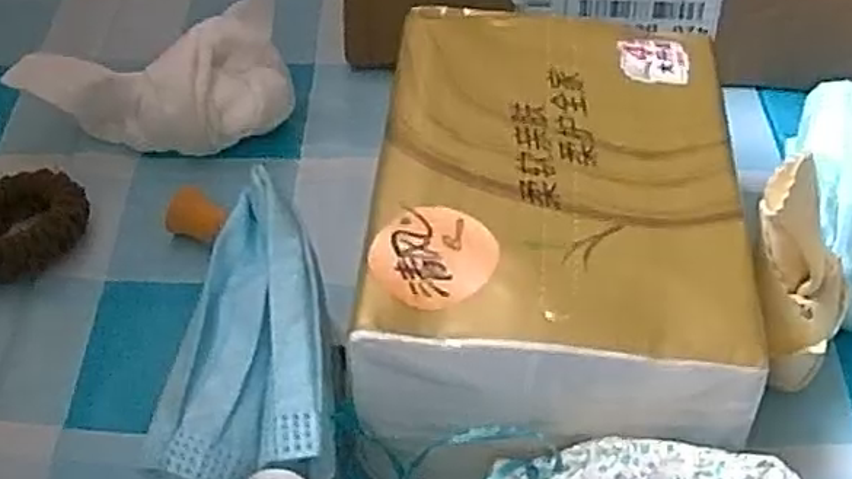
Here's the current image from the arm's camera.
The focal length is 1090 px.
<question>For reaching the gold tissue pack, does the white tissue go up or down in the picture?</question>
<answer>Down</answer>
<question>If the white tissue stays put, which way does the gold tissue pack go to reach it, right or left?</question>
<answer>Left</answer>
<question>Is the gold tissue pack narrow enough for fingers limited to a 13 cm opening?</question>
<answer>Yes</answer>
